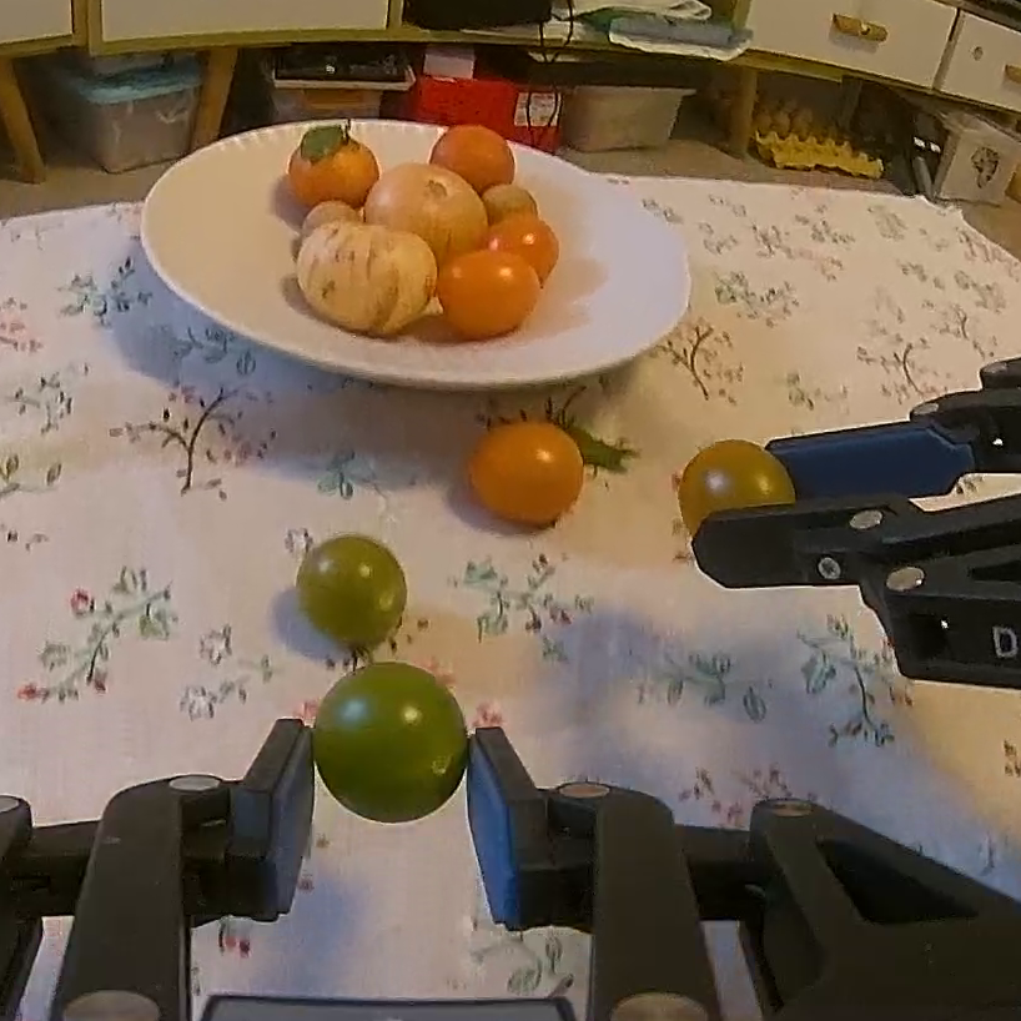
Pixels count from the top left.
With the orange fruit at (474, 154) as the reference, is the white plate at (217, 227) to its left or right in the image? Left.
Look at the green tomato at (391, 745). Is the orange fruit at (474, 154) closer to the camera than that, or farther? Farther.
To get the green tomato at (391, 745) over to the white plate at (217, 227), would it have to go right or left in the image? Left.
